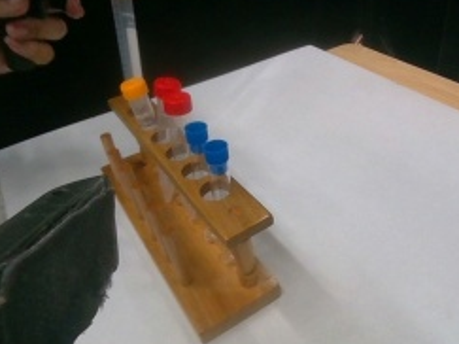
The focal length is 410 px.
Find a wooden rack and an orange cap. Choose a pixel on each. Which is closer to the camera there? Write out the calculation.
Wooden rack: pixel (231, 295), depth: about 30.1 cm
Orange cap: pixel (133, 86), depth: about 34.5 cm
Comparison: 30.1 < 34.5
Answer: wooden rack
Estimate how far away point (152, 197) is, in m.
0.401
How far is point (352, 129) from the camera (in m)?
0.492
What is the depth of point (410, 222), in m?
0.365
